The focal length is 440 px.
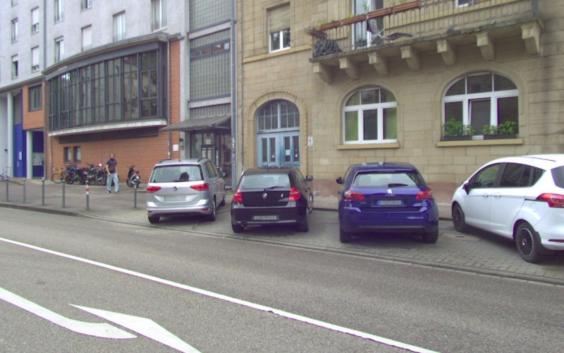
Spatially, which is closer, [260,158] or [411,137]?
[411,137]

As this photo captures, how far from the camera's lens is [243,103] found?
18.1 metres

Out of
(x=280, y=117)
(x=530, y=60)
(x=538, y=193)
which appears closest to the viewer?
(x=538, y=193)

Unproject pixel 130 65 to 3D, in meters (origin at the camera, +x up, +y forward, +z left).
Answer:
(5.60, 21.89, 7.88)

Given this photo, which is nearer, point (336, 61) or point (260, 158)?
point (336, 61)

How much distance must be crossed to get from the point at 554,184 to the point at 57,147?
28.7m

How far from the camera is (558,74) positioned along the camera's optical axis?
37.2 feet

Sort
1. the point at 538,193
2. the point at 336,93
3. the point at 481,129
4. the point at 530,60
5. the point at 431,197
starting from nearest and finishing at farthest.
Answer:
1. the point at 538,193
2. the point at 431,197
3. the point at 530,60
4. the point at 481,129
5. the point at 336,93

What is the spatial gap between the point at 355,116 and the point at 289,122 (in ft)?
18.3

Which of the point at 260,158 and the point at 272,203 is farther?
the point at 260,158

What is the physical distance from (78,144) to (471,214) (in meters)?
24.3

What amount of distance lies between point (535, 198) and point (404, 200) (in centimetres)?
191

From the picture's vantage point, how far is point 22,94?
31.3 metres

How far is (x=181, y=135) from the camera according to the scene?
20554 millimetres

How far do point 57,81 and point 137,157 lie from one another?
8.87m

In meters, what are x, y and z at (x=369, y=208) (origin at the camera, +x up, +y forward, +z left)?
(-0.54, 7.83, -1.51)

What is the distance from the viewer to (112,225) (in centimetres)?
1152

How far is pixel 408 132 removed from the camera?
13.7 m

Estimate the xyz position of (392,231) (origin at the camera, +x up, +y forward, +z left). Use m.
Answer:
(-0.90, 7.74, -1.90)

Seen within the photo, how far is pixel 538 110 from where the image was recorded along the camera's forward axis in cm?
1162

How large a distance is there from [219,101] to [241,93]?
1575mm

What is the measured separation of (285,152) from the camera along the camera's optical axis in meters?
17.4

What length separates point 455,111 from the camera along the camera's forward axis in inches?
638
